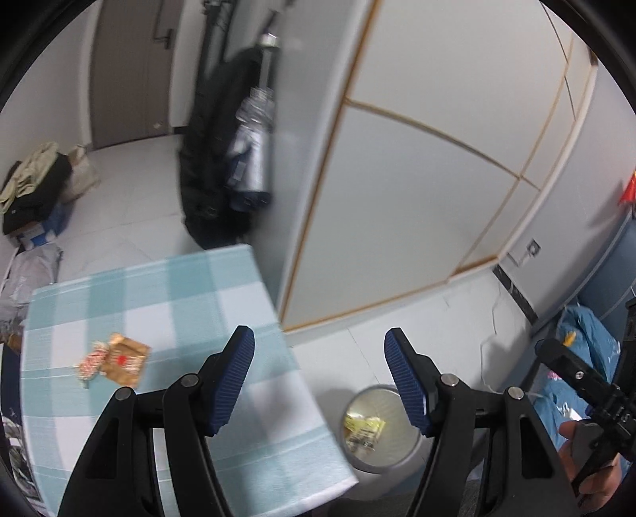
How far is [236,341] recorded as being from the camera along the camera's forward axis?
96mm

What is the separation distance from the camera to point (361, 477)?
48.2 cm

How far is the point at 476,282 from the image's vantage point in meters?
1.223

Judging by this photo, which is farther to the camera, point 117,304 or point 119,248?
point 119,248

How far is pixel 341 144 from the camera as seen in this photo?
0.935ft

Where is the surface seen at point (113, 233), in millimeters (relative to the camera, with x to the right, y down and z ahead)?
(-939, -174, 825)

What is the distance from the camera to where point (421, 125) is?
303mm

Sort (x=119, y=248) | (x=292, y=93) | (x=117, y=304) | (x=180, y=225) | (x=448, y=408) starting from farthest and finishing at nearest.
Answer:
(x=180, y=225), (x=119, y=248), (x=292, y=93), (x=117, y=304), (x=448, y=408)

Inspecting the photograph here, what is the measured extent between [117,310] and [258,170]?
1.005 ft

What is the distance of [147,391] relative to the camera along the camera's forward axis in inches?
7.98

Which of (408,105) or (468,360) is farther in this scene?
(468,360)

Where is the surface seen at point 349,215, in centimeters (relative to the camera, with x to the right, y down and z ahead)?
(5.5, -9.2, 39.9)

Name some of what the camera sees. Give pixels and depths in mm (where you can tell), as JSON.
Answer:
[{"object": "counter", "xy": [190, 278], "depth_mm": 317}, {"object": "bin", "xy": [381, 427], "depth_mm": 538}, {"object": "brown wrapper", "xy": [127, 358], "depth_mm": 213}, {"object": "red-and-white wrapper", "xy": [92, 360]}]

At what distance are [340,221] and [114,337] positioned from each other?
0.384 m

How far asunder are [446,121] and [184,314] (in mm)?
494

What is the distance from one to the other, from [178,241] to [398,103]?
0.944 meters

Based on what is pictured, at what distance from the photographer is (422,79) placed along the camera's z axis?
0.773 ft

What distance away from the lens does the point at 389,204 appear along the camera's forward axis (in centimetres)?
42.0
